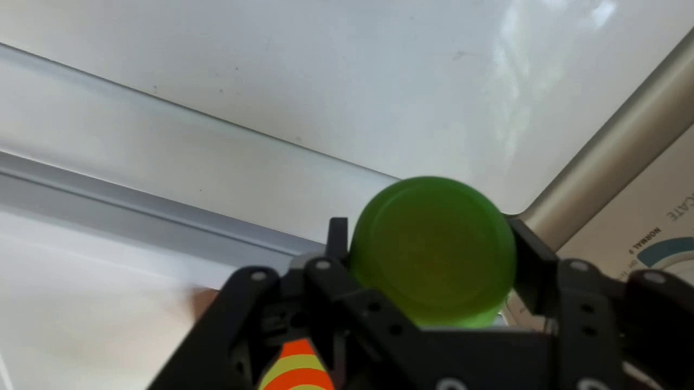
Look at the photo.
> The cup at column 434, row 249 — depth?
Around 14.3 cm.
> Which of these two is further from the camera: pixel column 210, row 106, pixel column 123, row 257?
Pixel column 123, row 257.
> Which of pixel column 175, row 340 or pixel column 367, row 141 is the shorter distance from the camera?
Pixel column 367, row 141.
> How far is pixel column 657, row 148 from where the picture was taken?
Around 25.3 cm.
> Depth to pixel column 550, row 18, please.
Around 21.9 cm.
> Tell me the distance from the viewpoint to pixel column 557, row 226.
Around 31.3 cm.
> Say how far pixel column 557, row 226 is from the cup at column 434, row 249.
Around 21.5 cm.
